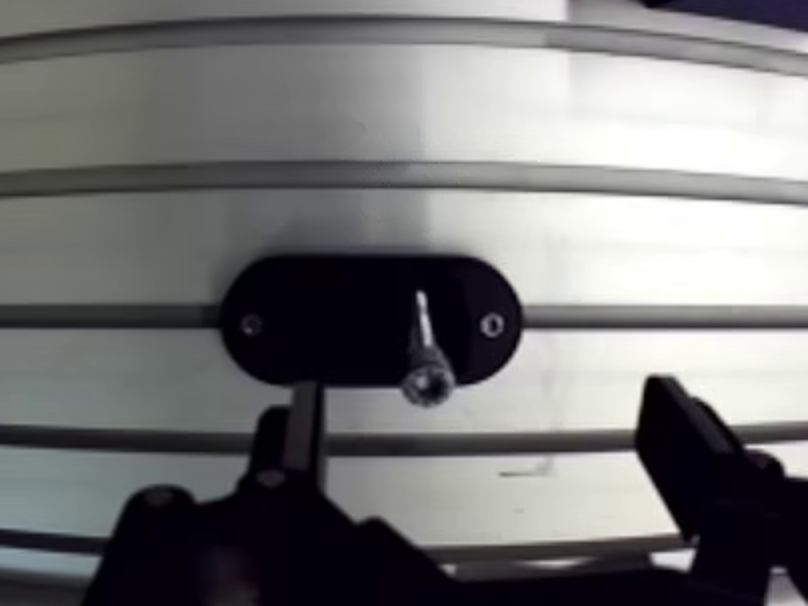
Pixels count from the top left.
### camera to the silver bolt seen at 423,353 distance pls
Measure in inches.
8.9 in

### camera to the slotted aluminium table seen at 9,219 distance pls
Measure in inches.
10.3 in

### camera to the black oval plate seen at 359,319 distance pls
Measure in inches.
10.1 in

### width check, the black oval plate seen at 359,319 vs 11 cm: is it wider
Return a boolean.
false

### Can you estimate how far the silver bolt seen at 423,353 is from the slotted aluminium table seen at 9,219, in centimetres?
15.9 cm

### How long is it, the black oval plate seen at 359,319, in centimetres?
10.5 cm

